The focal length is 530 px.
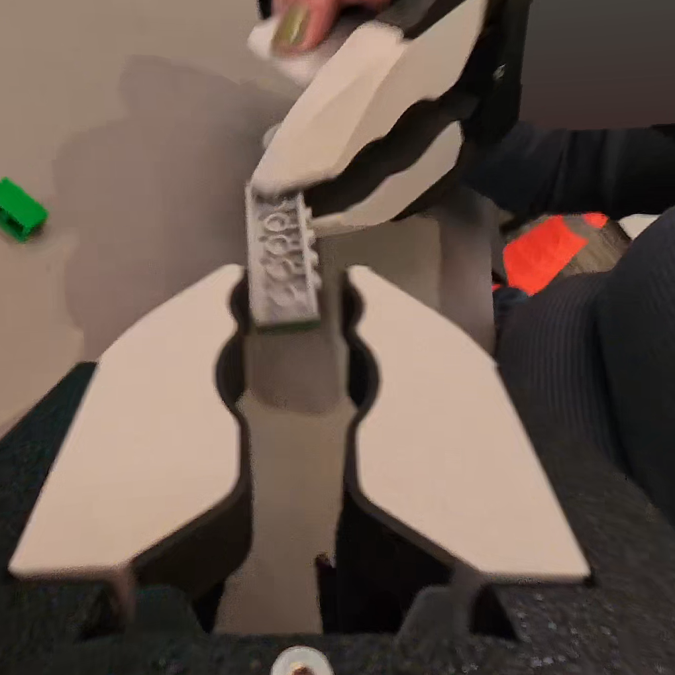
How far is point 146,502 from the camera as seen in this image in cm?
7.0

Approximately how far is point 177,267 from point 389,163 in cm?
8.6

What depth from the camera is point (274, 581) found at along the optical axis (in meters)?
0.17

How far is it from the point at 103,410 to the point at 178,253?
0.423 ft

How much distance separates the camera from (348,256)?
288 mm

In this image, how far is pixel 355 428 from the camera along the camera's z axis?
0.273 feet

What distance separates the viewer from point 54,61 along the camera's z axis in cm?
19.4

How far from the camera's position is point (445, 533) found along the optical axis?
2.73 inches

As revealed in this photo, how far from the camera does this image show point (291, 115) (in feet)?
0.47

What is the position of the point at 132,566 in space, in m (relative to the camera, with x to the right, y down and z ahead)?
(-0.024, 0.027, 0.063)

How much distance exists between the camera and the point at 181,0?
0.28m

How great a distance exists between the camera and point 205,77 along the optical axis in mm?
261

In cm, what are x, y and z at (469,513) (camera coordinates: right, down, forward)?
(1.7, 2.3, 7.2)

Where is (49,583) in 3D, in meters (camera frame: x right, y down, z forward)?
(-0.033, 0.028, 0.060)
